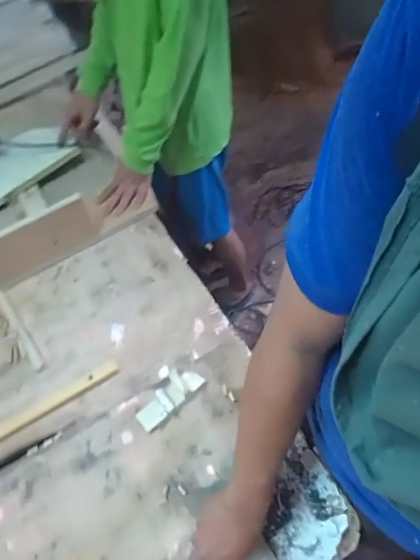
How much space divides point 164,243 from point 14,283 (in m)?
0.32

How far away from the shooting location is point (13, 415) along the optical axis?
682 millimetres

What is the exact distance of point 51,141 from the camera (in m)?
0.96

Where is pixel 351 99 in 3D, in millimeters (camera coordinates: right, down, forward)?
(87, -110, 252)

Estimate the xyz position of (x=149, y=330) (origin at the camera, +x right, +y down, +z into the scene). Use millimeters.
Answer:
(-118, 100, 756)

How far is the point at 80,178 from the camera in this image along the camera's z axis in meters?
1.03

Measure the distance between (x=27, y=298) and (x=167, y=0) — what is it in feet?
1.99

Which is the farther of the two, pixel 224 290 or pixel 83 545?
pixel 224 290

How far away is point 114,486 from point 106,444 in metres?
0.07

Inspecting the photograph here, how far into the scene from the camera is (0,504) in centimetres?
61.0

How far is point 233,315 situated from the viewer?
1572mm

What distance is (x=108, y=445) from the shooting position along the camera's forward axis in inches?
25.54

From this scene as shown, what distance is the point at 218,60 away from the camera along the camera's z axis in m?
1.00

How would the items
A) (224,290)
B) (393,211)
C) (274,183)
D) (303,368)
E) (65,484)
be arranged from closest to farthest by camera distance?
1. (393,211)
2. (303,368)
3. (65,484)
4. (224,290)
5. (274,183)

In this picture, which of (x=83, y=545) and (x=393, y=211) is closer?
(x=393, y=211)

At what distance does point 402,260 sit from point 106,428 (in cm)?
59.2

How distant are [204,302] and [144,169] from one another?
0.34m

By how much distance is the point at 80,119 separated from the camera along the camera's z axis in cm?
96.1

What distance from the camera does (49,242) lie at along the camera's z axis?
808 millimetres

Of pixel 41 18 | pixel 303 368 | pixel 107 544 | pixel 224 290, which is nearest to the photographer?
pixel 303 368

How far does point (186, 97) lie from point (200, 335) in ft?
1.59

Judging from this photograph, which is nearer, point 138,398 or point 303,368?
point 303,368

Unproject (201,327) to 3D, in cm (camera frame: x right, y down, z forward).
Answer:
(-1.5, 9.5, 75.0)
